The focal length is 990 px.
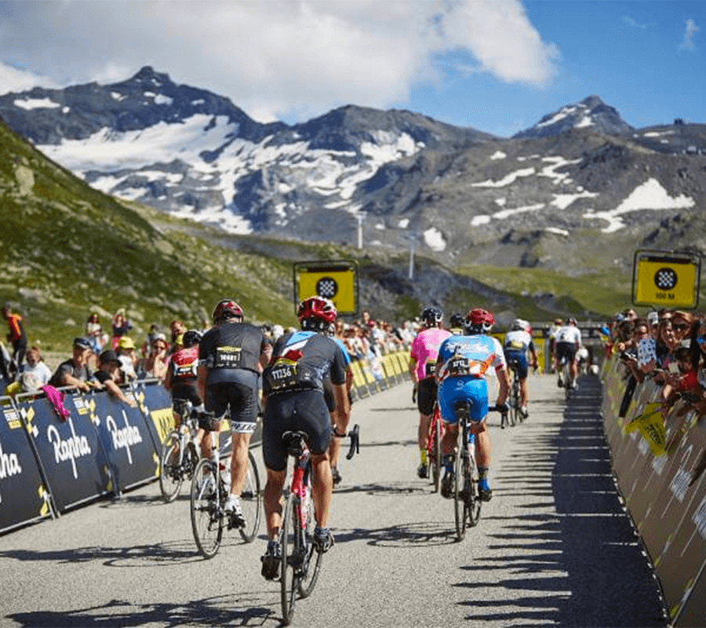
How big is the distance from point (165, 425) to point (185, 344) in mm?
2882

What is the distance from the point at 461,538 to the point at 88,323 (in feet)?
56.5

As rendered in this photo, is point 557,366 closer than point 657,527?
No

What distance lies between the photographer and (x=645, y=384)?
13703 millimetres

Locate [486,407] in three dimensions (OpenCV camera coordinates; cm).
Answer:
(137, 96, 1019)

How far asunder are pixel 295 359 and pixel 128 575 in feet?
8.67

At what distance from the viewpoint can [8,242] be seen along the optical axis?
6525cm

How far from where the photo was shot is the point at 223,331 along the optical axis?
9.57 m

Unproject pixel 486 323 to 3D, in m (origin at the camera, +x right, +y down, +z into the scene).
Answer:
(1.42, 0.10, 10.59)

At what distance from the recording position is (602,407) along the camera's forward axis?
25484 mm

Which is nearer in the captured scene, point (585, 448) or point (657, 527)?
point (657, 527)

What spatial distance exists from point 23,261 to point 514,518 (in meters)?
57.5

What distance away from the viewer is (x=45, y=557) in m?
9.20

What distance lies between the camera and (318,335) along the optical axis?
7520 millimetres

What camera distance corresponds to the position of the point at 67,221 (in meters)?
73.6

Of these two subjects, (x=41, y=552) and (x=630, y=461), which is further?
(x=630, y=461)

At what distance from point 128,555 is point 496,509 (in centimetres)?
431

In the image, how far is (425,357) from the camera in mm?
13312

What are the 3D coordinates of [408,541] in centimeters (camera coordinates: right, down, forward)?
(54, 222, 970)

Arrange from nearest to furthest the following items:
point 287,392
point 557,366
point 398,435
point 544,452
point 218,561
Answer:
point 287,392 → point 218,561 → point 544,452 → point 398,435 → point 557,366

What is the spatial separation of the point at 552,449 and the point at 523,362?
14.0ft

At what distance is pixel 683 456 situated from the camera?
8320mm

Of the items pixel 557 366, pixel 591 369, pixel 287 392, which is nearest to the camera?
pixel 287 392
